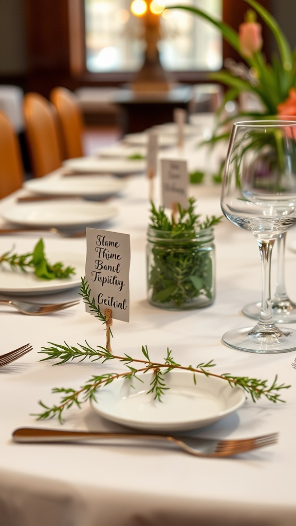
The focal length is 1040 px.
Is it the glass mason jar or the thyme sprig near (133, 371) that's farther from the camera?
Answer: the glass mason jar
I need the actual distance from the white dinner plate near (172, 402) to the glass mason jar near (180, 269), not the on-screen one.
Answer: 233 mm
Estimate the camera's range to the place card near (108, 271).
Answer: 924 mm
